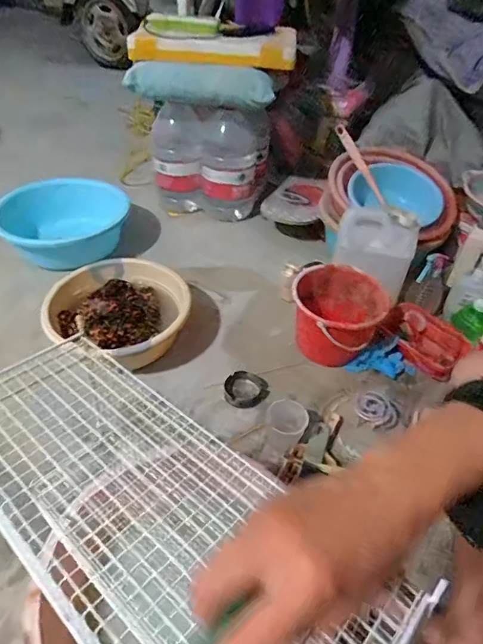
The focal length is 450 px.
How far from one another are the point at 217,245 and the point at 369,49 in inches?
35.52

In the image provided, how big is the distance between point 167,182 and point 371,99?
110.8 centimetres

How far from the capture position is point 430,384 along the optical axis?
1.010m

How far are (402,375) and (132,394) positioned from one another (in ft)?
2.534

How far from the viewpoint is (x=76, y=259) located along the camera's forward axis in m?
1.293

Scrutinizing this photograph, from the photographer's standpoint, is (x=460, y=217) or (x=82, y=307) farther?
(x=460, y=217)

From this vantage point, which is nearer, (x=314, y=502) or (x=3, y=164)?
(x=314, y=502)

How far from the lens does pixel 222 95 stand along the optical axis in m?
1.264

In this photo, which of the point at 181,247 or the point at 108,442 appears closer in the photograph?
the point at 108,442

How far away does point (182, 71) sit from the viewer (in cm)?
123.8

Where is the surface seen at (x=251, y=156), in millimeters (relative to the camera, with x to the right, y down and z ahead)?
(33, -529, 1446)

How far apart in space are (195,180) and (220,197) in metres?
0.093

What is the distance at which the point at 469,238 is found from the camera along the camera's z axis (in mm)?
1259

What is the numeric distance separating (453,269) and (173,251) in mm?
841

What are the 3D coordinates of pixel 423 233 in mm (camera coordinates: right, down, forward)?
(481, -235, 1198)

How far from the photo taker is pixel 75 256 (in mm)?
1290

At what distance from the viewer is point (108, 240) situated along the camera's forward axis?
132.2 cm

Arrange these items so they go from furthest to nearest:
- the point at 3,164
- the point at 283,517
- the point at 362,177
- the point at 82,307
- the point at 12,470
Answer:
the point at 3,164 > the point at 362,177 > the point at 82,307 > the point at 12,470 > the point at 283,517

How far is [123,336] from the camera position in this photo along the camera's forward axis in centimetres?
100.7

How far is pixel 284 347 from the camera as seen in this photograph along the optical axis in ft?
3.720

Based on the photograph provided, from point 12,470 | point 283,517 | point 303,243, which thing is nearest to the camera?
point 283,517

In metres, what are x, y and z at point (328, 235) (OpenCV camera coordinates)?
(0.256, -0.254, 1.335)

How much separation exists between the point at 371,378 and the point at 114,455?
31.25 inches
